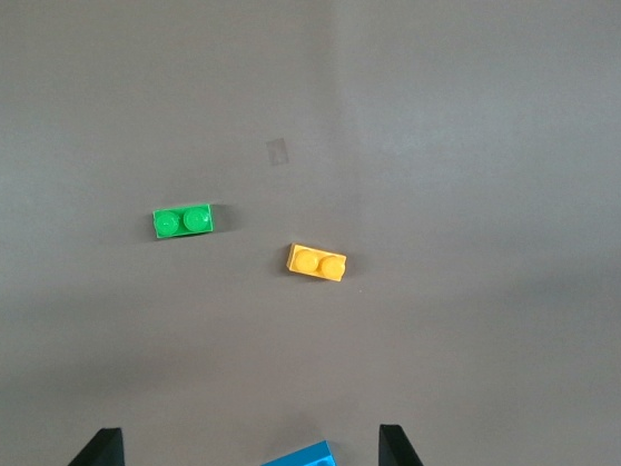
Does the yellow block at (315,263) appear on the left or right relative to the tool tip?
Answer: Right.
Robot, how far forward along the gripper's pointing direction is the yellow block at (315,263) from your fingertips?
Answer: 13 inches.
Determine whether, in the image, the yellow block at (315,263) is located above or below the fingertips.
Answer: Above.
